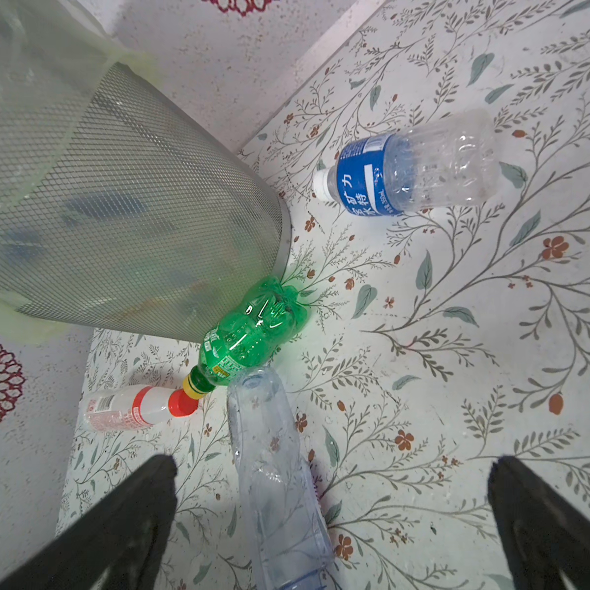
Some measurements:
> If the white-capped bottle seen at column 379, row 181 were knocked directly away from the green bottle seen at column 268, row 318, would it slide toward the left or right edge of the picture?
Right
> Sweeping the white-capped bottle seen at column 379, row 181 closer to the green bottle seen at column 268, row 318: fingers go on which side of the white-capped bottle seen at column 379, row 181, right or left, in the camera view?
Right
